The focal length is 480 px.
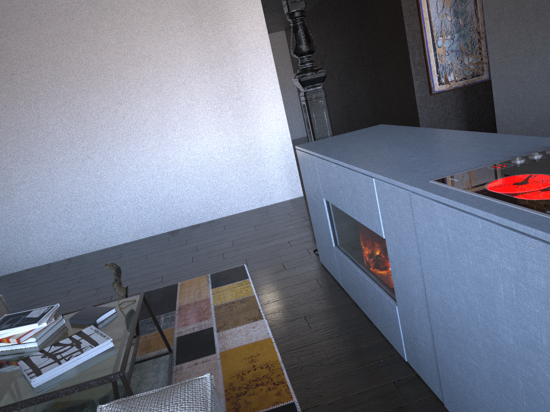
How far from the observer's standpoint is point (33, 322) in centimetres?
205

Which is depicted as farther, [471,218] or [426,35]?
[426,35]

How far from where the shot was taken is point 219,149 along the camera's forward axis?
5.14 m

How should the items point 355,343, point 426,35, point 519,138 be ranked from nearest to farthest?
1. point 519,138
2. point 355,343
3. point 426,35

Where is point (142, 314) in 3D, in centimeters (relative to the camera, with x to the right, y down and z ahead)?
(-87, 70, 314)

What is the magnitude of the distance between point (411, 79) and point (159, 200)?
3.12 meters

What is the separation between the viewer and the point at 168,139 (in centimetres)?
503

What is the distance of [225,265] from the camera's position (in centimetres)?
372

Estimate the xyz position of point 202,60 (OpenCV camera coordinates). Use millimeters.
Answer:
(-753, -1536, 4931)

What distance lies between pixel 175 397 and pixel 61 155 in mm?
4457

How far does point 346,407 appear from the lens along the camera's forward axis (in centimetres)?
183

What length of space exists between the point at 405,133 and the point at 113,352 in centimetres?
179

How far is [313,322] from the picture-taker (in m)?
2.54

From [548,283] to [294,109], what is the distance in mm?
10412

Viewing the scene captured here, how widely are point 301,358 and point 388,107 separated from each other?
15.3ft

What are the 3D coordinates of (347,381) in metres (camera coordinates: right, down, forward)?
(0.30, 0.72, 1.99)

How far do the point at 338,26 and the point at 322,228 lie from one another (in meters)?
5.22

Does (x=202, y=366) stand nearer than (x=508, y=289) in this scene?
No

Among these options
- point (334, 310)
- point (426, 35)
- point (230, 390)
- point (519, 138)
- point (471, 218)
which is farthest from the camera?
point (426, 35)

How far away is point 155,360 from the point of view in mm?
2507

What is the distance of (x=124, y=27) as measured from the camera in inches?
186

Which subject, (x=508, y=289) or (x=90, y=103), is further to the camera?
(x=90, y=103)

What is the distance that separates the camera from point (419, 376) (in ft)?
6.28
